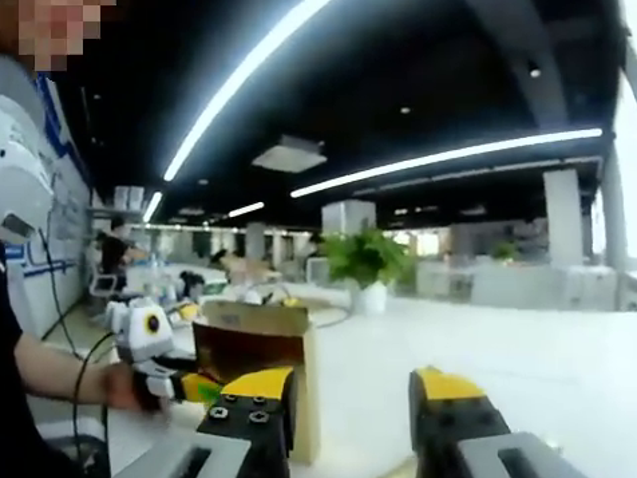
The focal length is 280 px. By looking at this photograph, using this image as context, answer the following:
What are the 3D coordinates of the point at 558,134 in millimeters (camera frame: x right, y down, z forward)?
(3383, -1551, 2770)

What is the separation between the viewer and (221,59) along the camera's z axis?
2350mm

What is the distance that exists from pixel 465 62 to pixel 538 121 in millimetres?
1659

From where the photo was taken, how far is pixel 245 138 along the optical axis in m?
4.075

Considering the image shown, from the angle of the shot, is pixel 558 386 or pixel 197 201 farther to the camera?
pixel 197 201

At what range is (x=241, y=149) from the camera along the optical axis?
440.6 centimetres

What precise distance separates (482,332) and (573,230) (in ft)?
18.165

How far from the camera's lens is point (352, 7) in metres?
1.722

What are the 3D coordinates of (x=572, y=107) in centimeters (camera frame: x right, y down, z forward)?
(316.1, -173.4, 222.1)

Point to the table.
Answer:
(594, 378)

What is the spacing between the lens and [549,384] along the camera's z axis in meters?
0.298

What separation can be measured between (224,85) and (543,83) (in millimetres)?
3406

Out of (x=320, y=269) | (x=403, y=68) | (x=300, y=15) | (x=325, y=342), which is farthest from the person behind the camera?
(x=320, y=269)

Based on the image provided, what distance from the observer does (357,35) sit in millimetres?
2057

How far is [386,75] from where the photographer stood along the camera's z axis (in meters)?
2.599

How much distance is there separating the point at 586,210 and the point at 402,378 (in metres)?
6.427

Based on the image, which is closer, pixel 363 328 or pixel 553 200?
pixel 363 328

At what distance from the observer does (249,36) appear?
2074mm
